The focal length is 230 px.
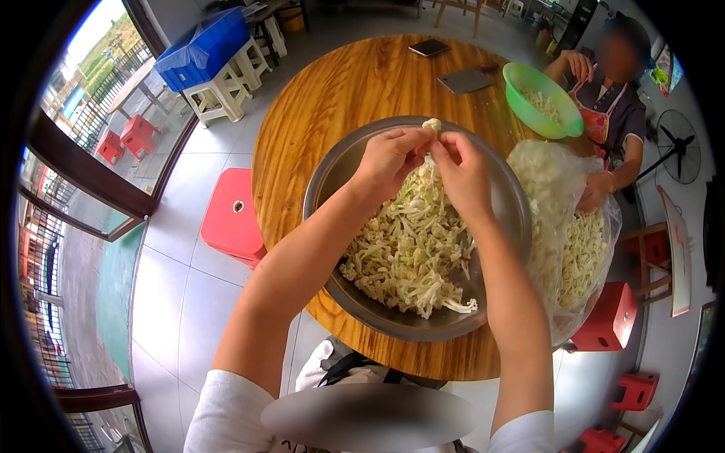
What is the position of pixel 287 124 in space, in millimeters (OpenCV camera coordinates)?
(-198, -265, 495)

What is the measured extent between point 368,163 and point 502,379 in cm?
33.8

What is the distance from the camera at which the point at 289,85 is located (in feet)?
1.78

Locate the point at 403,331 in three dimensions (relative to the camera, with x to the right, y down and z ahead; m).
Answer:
(0.044, 0.125, 0.275)

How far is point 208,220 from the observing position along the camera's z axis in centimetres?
116.0

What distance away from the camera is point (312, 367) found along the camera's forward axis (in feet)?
1.51

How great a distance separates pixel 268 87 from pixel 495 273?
207.1cm

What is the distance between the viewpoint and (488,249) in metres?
0.25

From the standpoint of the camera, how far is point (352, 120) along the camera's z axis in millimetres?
494

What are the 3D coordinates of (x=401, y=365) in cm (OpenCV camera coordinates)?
(5.7, 22.9, 35.3)

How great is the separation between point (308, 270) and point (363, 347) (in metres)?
0.20

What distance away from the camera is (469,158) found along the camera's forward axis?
0.25 meters

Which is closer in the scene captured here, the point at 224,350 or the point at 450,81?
the point at 224,350

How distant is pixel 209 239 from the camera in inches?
43.59

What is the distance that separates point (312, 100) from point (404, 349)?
60.4cm

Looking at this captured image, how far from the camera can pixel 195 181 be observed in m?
1.23

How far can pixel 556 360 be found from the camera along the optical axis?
3.079ft

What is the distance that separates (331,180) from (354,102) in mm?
302

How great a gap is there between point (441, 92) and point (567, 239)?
49.0 centimetres
